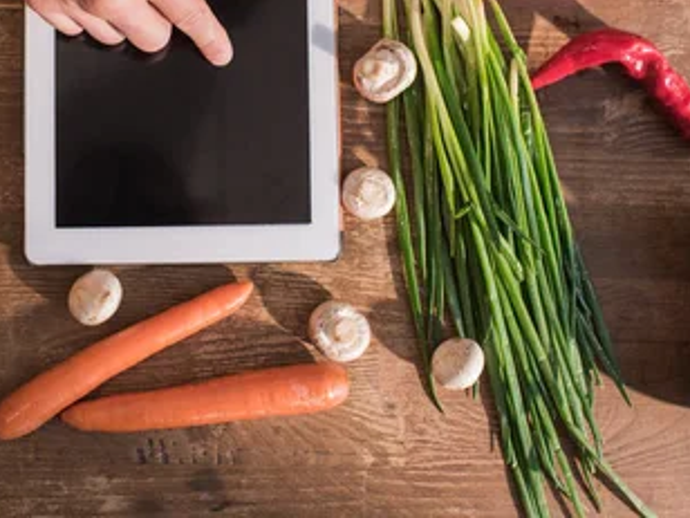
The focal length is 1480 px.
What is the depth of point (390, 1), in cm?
90.1
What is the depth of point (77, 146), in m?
0.875
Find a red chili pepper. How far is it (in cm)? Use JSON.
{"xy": [653, 79], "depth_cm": 89.0}
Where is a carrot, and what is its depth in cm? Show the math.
Location: (218, 400)
Edge pixels: (63, 420), (346, 382)
Span in pixels = sqrt((346 - 63)**2 + (420 - 382)**2) = 286 px
Actual span ~ 16.6 cm
Depth = focal length * actual span / span in pixels = 1480 * 16.6 / 286 = 85.9 cm
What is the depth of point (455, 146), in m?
0.872
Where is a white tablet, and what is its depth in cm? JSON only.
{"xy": [191, 111], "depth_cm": 87.6}
